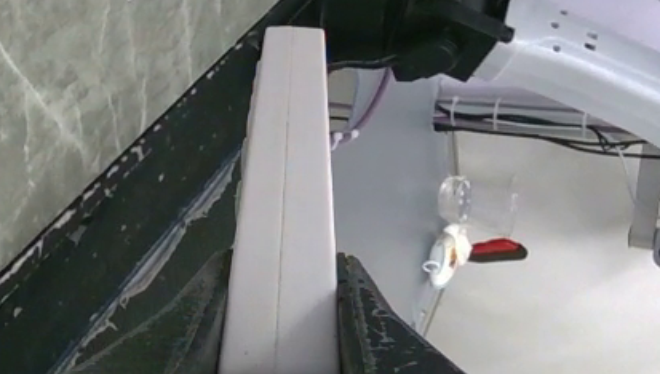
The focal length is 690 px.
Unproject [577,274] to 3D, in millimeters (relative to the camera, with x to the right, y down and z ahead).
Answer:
(454, 160, 1270)

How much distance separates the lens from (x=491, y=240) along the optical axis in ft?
3.50

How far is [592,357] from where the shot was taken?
1.42m

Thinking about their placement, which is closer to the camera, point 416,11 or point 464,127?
point 416,11

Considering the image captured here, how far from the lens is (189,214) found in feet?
1.43

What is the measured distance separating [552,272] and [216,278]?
4.125 ft

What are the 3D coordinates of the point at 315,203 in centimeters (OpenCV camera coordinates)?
(-0.3, 0.3, 12.8)

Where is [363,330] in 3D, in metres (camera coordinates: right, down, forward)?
(0.005, 0.020, 0.098)

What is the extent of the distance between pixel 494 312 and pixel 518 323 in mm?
56

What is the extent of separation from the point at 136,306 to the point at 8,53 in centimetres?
15.9

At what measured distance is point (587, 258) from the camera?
1.24 meters

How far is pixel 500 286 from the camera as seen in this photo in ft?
4.45

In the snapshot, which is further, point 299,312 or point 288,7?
point 288,7

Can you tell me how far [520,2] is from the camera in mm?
499

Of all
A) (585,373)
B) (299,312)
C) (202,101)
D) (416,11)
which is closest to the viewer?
(299,312)

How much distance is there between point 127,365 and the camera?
8.0 centimetres

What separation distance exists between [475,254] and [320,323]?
1.00 m

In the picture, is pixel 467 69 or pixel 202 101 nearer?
pixel 202 101

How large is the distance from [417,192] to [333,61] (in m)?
0.35

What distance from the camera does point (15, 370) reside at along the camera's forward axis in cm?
32.7

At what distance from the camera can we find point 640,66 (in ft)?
1.63

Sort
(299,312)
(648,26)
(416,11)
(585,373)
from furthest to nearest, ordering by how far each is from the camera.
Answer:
(585,373), (648,26), (416,11), (299,312)

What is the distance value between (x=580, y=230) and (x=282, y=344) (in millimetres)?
1191
